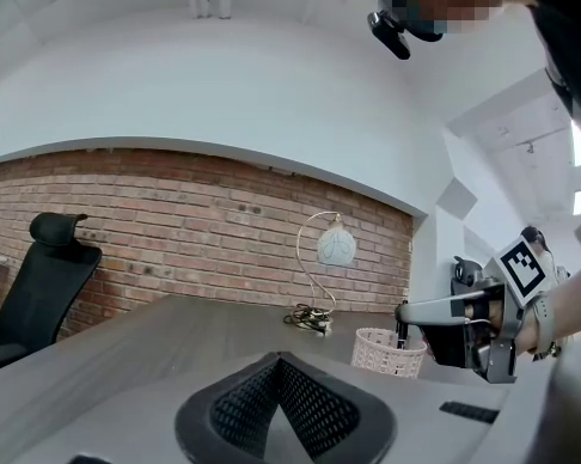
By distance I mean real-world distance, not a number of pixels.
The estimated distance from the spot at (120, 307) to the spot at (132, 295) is 92 millimeters.
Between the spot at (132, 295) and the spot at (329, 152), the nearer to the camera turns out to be the spot at (132, 295).
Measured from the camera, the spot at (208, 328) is 392 millimeters away.
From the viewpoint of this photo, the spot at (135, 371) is 155 millimeters away.
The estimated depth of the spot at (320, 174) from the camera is 908 millimeters.
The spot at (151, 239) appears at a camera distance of 694 millimeters.
